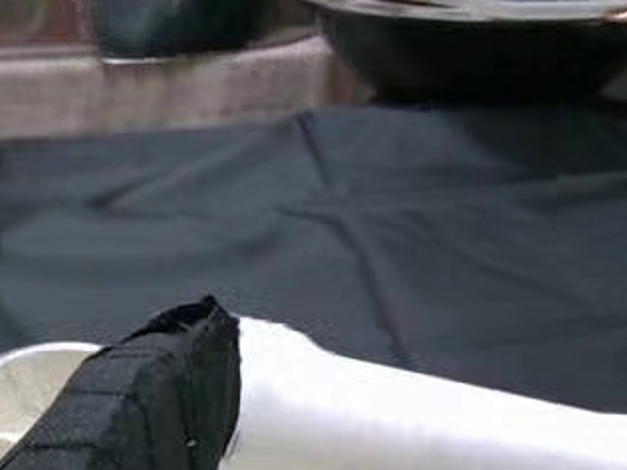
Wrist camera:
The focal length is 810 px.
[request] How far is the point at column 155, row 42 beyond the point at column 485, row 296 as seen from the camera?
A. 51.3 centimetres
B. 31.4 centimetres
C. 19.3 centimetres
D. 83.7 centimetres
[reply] A
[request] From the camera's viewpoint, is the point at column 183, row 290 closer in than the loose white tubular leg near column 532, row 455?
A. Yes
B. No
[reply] B
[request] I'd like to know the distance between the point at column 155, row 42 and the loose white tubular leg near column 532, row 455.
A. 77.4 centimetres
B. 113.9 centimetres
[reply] A
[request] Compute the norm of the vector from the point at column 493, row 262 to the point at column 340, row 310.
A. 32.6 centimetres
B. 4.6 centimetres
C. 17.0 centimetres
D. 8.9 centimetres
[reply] D
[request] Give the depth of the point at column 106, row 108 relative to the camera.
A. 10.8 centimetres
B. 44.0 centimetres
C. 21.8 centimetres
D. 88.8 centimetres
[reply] D
